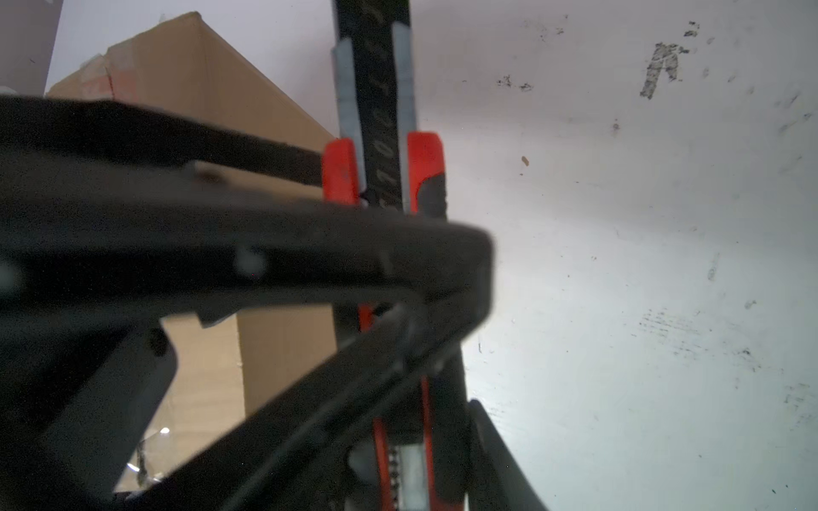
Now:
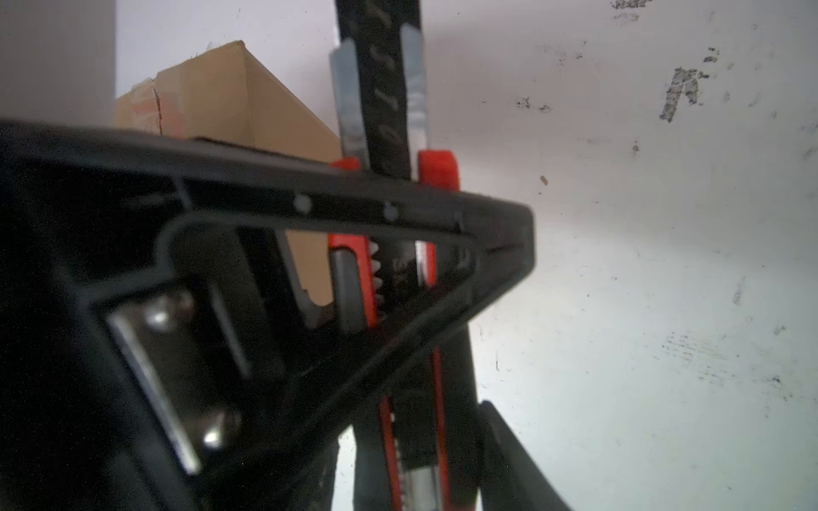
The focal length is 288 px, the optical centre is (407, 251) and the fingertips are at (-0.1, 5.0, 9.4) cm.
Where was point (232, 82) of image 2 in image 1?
[188, 56]
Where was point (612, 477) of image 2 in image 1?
[590, 451]
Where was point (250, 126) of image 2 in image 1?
[210, 104]
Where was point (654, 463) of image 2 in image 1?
[630, 436]
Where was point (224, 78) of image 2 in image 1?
[179, 52]
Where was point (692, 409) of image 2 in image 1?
[667, 383]
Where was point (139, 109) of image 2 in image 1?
[91, 87]
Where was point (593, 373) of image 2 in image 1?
[573, 352]
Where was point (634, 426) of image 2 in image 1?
[612, 401]
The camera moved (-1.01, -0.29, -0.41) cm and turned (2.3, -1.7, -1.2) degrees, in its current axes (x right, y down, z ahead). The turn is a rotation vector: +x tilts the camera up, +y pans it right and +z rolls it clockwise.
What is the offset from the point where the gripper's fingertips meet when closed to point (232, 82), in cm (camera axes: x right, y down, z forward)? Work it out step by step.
Match in image 1: (188, 56)
Lens distortion: small
Corrected for the turn = (188, 56) rotated by (-2.3, 1.7, 1.2) degrees = (210, 72)
Parallax in x = 210 - 232 = -22 px
Pixels from centre = 210 - 407 = -197 px
Depth = (focal length · move right - pixels from centre · move ahead) / parallax = (288 · (-1.01) - (-197) · (-0.41)) / (-22) = (-290.88 - 80.77) / (-22) = -371.65 / (-22) = 16.9 cm
Right of the camera ≈ -10.3 cm
Down from the camera ≈ -9.3 cm
Offset = (right, down, depth) - fingertips = (-10.3, -9.3, 16.9) - (-0.1, 5.0, 9.4) = (-10.2, -14.3, 7.5) cm
Would closing now pinch that exact spot? no
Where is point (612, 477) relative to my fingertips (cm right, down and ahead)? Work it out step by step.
Match in image 1: (590, 451)
Lens distortion: small
Corrected for the turn = (590, 451) rotated by (-2.3, 1.7, 1.2) degrees = (603, 477)
Parallax in x = 603 - 612 = -9 px, too small to triangulate
Depth ≈ 23.3 cm
Right of the camera ≈ 16.7 cm
Down from the camera ≈ 17.3 cm
Offset = (right, down, depth) - fingertips = (16.7, 17.3, 23.3) - (-0.1, 5.0, 9.4) = (16.8, 12.3, 13.9) cm
Would closing now pinch that exact spot? no
